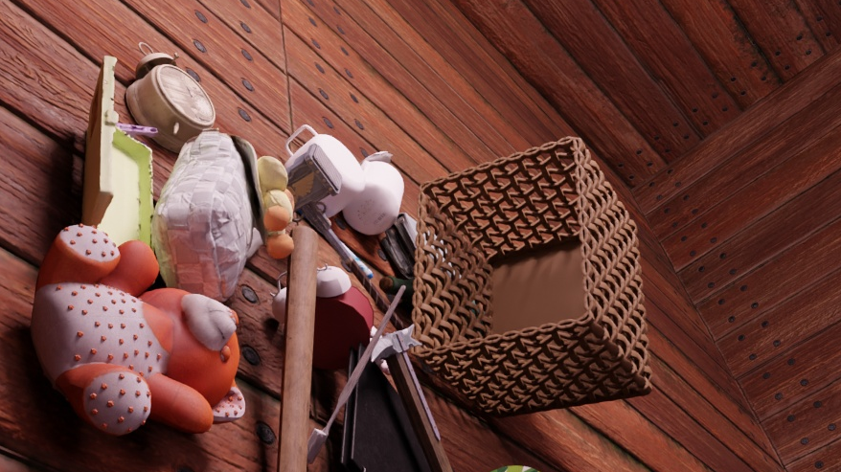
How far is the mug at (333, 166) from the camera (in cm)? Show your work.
Opposite edges: (294, 132), (353, 199)
True span ≈ 11.5 cm
Span in pixels = √((353 − 294)² + (199 − 132)²) = 89 px
Focal length ≈ 880 px
Distance = focal length × true span ÷ span in pixels = 880 × 11.5 ÷ 89 = 113.7 cm
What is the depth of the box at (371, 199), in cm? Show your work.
Opposite edges: (391, 154), (359, 232)
True span ≈ 11.7 cm
Span in pixels = √((391 − 359)² + (232 − 154)²) = 84 px
Distance = focal length × true span ÷ span in pixels = 880 × 11.7 ÷ 84 = 122.6 cm
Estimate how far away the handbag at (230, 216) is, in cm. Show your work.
Opposite edges: (219, 131), (220, 302)
True span ≈ 15.5 cm
Span in pixels = √((220 − 219)² + (302 − 131)²) = 171 px
Distance = focal length × true span ÷ span in pixels = 880 × 15.5 ÷ 171 = 79.8 cm
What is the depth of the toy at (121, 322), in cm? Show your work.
Opposite edges: (30, 329), (237, 329)
True span ≈ 15.4 cm
Span in pixels = 237 − 30 = 207 px
Distance = focal length × true span ÷ span in pixels = 880 × 15.4 ÷ 207 = 65.5 cm
